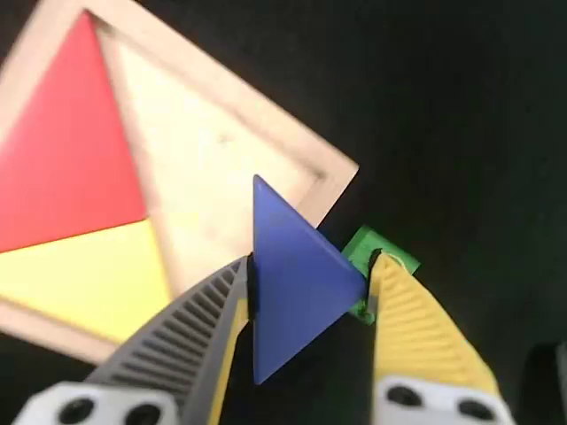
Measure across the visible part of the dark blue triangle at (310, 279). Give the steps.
True span ≈ 3.3 cm
Opposite edges: (255, 279), (364, 279)
Span in pixels = 364 - 255 = 109 px
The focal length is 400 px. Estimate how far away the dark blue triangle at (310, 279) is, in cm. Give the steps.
Distance from the camera = focal length × true span / span in pixels = 400 × 3.3 / 109 = 12.1 cm
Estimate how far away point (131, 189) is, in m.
0.144
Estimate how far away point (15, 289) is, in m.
0.148
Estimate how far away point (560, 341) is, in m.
0.251
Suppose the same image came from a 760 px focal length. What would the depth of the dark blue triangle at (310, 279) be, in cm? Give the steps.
Distance from the camera = focal length × true span / span in pixels = 760 × 3.3 / 109 = 23.0 cm
